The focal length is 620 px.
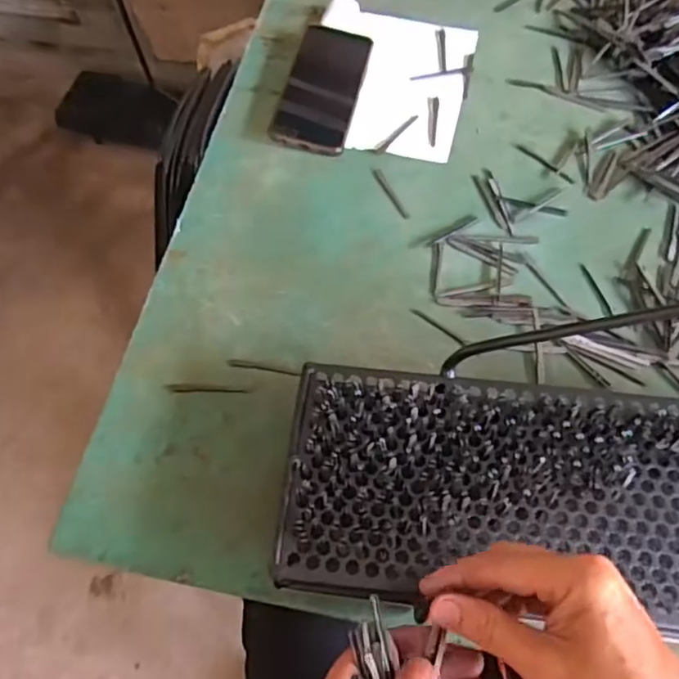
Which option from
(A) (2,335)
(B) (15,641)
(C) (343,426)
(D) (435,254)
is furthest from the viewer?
(A) (2,335)

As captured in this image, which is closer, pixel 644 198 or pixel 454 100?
pixel 644 198

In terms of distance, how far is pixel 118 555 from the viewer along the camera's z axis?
43.6 cm

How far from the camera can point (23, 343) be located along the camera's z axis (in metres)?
1.23

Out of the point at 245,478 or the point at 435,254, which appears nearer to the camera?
the point at 245,478

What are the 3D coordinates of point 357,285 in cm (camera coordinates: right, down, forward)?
(1.5, -4.8, 54.2)

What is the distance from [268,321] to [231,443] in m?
0.11

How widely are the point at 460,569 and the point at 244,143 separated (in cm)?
46.1

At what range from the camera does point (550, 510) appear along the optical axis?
1.238ft

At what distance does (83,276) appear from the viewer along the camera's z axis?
1.30 meters

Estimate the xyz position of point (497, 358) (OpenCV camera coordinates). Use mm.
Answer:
(129, 16, 504)

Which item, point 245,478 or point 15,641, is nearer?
point 245,478

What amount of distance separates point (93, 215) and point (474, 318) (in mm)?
1088

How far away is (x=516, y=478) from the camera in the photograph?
1.265 feet

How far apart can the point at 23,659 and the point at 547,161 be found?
1032 millimetres

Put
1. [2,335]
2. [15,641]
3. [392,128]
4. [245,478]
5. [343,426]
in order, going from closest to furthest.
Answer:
[343,426] → [245,478] → [392,128] → [15,641] → [2,335]

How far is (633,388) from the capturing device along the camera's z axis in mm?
484

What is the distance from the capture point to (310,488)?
384 mm

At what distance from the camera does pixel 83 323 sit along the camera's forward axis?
4.019ft

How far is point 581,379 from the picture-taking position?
490 millimetres

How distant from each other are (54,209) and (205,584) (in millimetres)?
1175

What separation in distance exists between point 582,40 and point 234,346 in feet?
1.69

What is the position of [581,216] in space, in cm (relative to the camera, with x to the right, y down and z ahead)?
(22.3, -11.3, 56.9)
